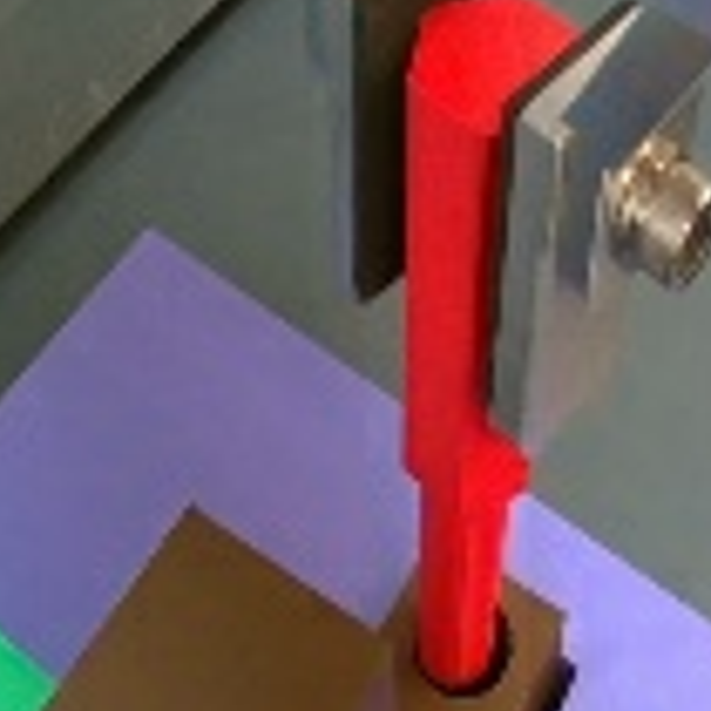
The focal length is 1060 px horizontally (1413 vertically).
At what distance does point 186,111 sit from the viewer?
37.9cm

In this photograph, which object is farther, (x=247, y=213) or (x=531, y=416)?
(x=247, y=213)

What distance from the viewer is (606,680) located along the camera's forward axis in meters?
0.209

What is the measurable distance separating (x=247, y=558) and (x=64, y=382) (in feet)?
0.437

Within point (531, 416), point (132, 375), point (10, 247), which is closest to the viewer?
point (531, 416)

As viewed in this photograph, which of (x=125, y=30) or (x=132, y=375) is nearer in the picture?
(x=132, y=375)

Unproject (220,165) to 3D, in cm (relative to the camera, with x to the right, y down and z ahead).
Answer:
(-4.5, -4.7, 36.6)

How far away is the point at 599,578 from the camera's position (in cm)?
22.2

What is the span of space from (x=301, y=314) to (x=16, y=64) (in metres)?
0.107

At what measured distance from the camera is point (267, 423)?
0.790ft

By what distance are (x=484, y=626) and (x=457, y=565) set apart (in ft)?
0.057

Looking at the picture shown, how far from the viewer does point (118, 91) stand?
36.6 centimetres

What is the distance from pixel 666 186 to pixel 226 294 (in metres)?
0.157

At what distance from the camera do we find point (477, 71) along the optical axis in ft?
0.439

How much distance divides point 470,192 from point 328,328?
0.650ft

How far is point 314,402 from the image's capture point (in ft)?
0.800

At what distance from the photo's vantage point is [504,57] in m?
0.135

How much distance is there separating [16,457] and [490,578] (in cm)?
11.1

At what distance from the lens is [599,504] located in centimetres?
29.9

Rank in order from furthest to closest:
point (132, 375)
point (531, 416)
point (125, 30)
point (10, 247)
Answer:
point (125, 30), point (10, 247), point (132, 375), point (531, 416)

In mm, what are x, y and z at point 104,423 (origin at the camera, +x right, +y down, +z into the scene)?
(-56, 12, 240)

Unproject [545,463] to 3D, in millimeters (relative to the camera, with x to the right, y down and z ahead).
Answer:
(55, 24, 305)

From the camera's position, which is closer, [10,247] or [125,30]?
[10,247]
